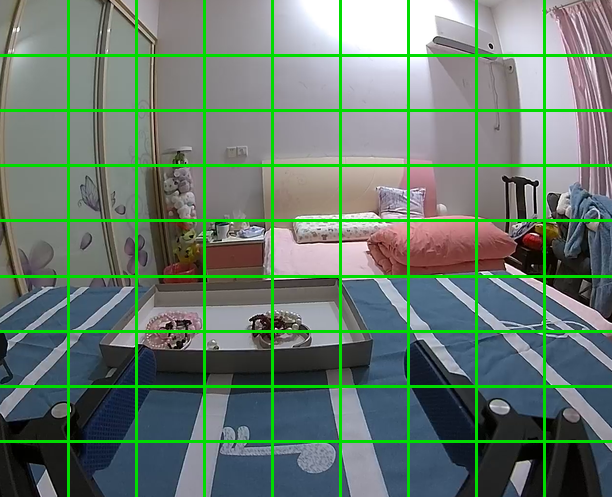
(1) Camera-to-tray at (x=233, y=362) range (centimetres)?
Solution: 30.1 cm
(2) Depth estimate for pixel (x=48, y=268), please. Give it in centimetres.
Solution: 93.5 cm
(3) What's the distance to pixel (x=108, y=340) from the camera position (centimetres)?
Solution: 30.9 cm
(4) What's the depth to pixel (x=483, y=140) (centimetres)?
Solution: 247.2 cm
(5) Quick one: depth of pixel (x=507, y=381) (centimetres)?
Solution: 26.3 cm
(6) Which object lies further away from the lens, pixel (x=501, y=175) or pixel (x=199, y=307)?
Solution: pixel (x=501, y=175)
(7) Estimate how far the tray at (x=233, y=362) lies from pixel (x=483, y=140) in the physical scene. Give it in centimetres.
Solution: 309.8 cm
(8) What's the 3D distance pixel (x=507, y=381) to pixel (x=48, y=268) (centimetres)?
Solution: 149.7 cm
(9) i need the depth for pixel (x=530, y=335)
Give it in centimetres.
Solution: 33.6 cm
